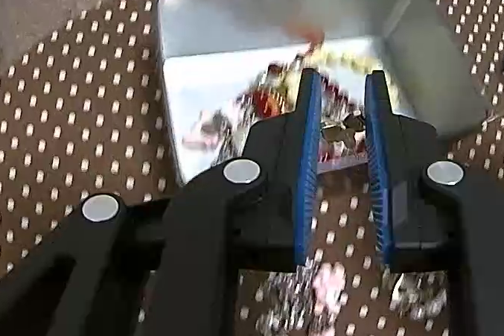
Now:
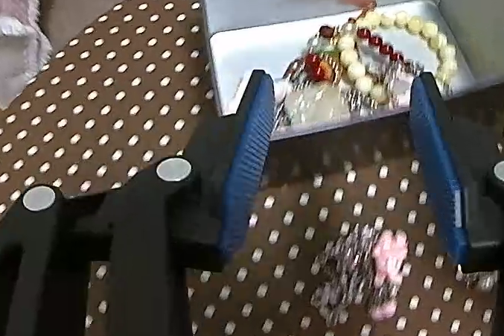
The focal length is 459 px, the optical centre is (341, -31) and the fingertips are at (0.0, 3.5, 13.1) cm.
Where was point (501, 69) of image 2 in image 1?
[442, 110]
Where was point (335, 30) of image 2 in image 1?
[283, 67]
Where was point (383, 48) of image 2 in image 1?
[328, 87]
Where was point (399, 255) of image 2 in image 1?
[337, 286]
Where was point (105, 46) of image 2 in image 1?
[70, 55]
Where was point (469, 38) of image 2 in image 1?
[412, 79]
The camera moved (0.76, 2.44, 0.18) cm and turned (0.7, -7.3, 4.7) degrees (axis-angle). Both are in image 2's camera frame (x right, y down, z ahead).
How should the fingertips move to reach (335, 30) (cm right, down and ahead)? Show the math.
Same point in image 1: (283, 67)
Lens distortion: small
With the camera's turn undone = (283, 67) rotated by (-0.7, 7.3, -4.7) degrees = (350, 74)
Shift in y = 74 - 30 = 44 px
Pixels from centre = 74 - (-31) = 105 px
Depth = (focal length × move down - pixels from centre × move ahead) / shift = (459 × 2.44 - 105 × 0.18) / 44 = (1119.96 - 18.9) / 44 = 1101.06 / 44 = 25.0 cm
Right of the camera = (x - centre x) × depth / focal length = (335 - 341) × 25.0 / 459 = -0.3 cm
Down from the camera = (y - centre y) × depth / focal length = (30 - (-31)) × 25.0 / 459 = 3.3 cm
From the fingertips = (right, down, depth) - fingertips = (-0.3, 3.3, 25.0) - (0.0, 3.5, 13.1) = (-0.3, -0.2, 11.9) cm
Between the fingers? no
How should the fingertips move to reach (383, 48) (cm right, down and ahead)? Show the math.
Same point in image 1: (328, 87)
Lens distortion: small
With the camera's turn undone = (328, 87) rotated by (-0.7, 7.3, -4.7) degrees = (397, 92)
Shift in y = 92 - 48 = 44 px
Pixels from centre = 92 - (-31) = 123 px
Depth = (focal length × move down - pixels from centre × move ahead) / shift = (459 × 2.44 - 123 × 0.18) / 44 = (1119.96 - 22.14) / 44 = 1097.82 / 44 = 25.0 cm
Right of the camera = (x - centre x) × depth / focal length = (383 - 341) × 25.0 / 459 = 2.3 cm
Down from the camera = (y - centre y) × depth / focal length = (48 - (-31)) × 25.0 / 459 = 4.3 cm
From the fingertips = (right, down, depth) - fingertips = (2.3, 4.3, 25.0) - (0.0, 3.5, 13.1) = (2.3, 0.8, 11.9) cm
Between the fingers? no
